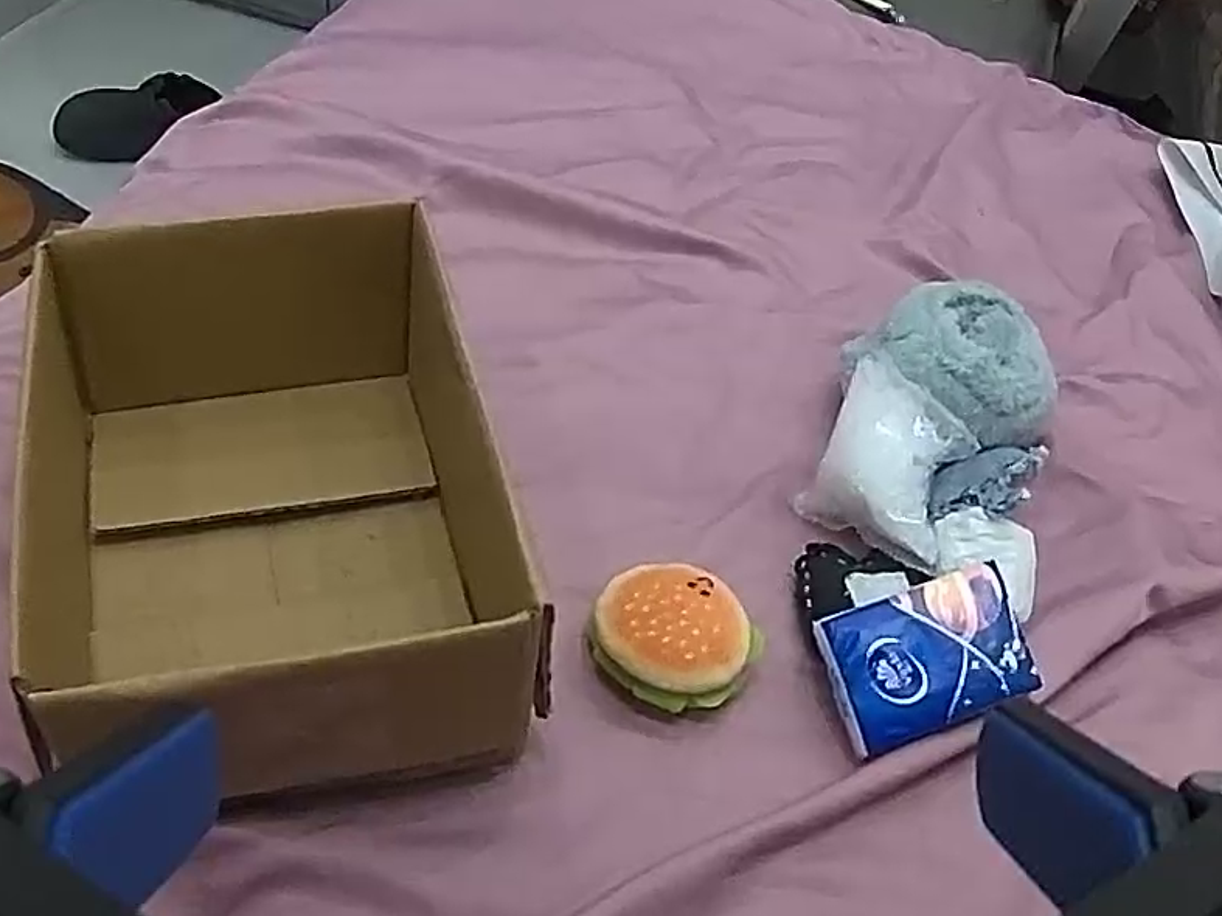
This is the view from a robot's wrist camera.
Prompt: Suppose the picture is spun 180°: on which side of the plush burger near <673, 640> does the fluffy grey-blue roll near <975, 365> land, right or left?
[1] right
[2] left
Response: [2] left

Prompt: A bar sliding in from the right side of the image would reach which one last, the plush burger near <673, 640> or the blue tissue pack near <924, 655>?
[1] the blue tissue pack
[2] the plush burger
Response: [2] the plush burger

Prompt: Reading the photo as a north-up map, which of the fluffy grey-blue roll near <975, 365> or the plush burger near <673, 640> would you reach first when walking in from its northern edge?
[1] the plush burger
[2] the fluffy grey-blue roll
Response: [2] the fluffy grey-blue roll

